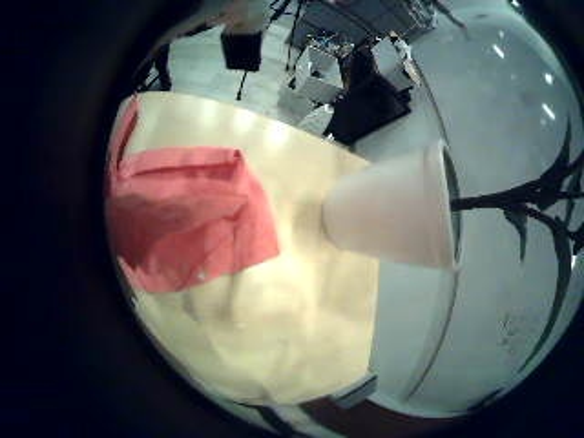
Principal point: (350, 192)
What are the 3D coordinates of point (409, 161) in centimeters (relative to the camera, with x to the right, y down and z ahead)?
(6.9, -3.7, 15.0)

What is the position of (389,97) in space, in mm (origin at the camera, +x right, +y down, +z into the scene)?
(264, -640, 784)

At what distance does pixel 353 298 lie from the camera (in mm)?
271

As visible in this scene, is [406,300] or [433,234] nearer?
[433,234]

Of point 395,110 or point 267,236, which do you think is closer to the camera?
point 267,236

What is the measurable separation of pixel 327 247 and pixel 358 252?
0.229 feet

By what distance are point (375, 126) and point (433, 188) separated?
108.6 centimetres

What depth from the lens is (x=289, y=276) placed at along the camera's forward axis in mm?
196

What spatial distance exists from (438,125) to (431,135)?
3.55 inches

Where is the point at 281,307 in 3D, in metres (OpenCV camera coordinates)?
(-0.116, 0.195, 0.172)

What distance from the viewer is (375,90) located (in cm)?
74.5

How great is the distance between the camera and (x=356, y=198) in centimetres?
19.1

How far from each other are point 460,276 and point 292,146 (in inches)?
33.54

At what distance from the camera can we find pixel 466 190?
0.555 m

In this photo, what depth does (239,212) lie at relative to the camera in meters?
0.161

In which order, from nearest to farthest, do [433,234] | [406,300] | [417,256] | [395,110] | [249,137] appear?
1. [433,234]
2. [417,256]
3. [249,137]
4. [406,300]
5. [395,110]

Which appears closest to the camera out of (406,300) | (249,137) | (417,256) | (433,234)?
(433,234)

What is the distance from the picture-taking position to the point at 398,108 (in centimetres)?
84.5

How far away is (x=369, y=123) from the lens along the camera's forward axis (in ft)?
3.324

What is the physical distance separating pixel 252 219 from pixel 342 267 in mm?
197

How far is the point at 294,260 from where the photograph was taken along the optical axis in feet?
0.682

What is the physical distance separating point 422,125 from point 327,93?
693mm

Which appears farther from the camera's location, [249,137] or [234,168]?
[249,137]
